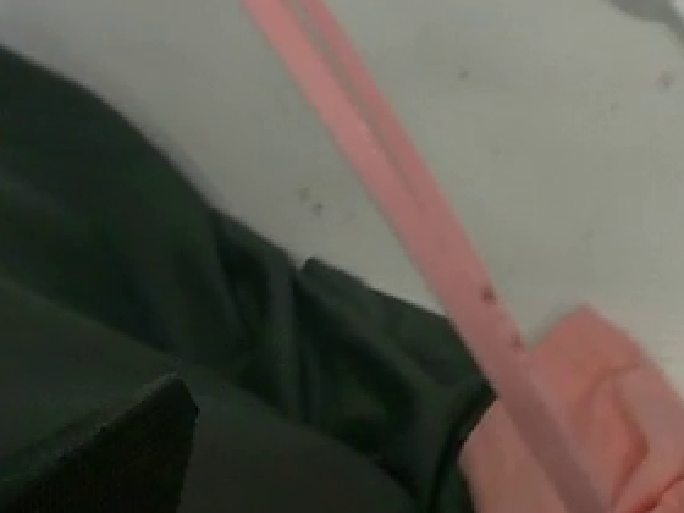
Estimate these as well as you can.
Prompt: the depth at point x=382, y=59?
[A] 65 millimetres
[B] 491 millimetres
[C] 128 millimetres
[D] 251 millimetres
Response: B

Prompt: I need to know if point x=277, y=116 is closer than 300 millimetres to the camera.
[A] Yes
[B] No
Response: B

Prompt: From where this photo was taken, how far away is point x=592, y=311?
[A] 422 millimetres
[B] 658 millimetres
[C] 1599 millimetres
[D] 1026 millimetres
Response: A

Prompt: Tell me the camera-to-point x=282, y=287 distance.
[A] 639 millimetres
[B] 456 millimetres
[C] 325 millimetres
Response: B

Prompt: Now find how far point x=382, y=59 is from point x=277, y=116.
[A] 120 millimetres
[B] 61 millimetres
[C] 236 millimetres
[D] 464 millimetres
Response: B

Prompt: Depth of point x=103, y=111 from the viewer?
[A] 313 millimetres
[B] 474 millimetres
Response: B

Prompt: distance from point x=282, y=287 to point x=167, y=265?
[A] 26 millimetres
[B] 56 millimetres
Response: B

